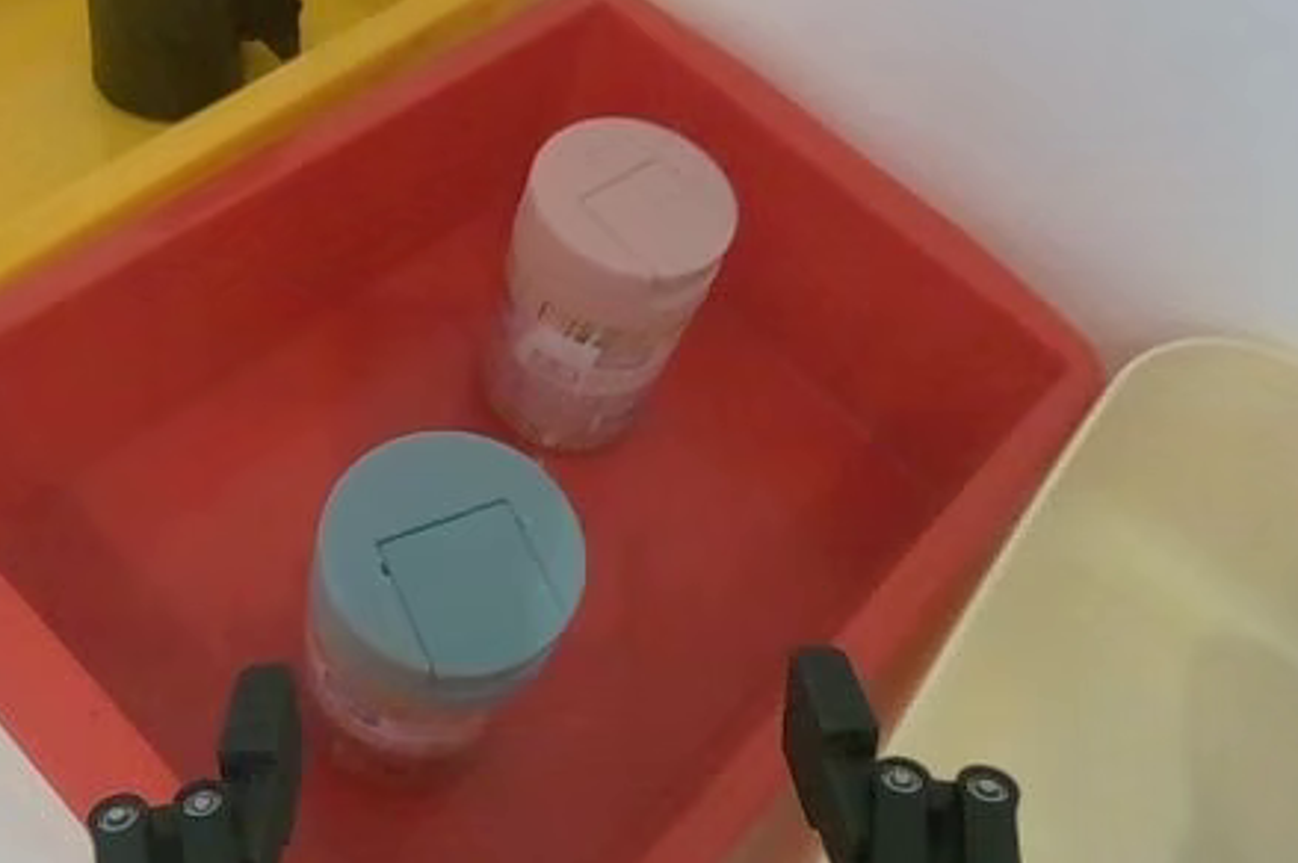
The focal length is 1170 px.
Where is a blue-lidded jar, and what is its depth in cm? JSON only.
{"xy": [447, 592], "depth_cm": 20.4}
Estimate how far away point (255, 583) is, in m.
0.285
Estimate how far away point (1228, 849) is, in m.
0.300
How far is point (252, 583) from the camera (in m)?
0.285
